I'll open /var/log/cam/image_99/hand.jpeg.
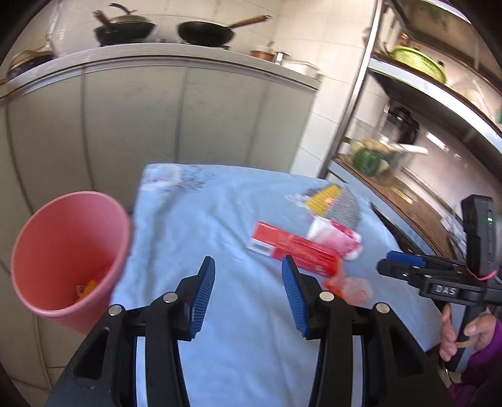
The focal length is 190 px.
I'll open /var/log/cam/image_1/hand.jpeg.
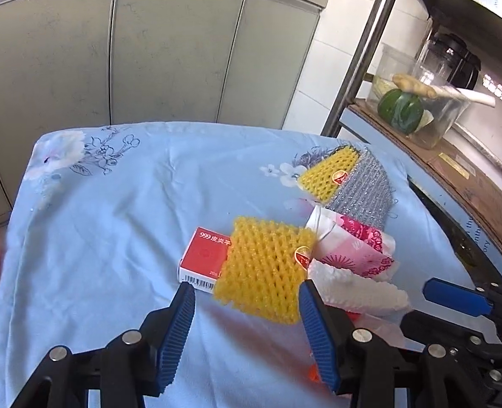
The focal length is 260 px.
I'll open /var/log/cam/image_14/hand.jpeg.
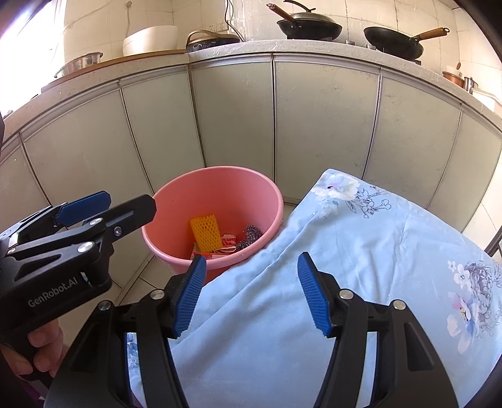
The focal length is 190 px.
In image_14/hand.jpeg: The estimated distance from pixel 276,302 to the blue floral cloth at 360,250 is 128mm.
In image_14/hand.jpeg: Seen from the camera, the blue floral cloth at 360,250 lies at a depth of 217mm.
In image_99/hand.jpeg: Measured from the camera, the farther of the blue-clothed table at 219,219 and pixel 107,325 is the blue-clothed table at 219,219.
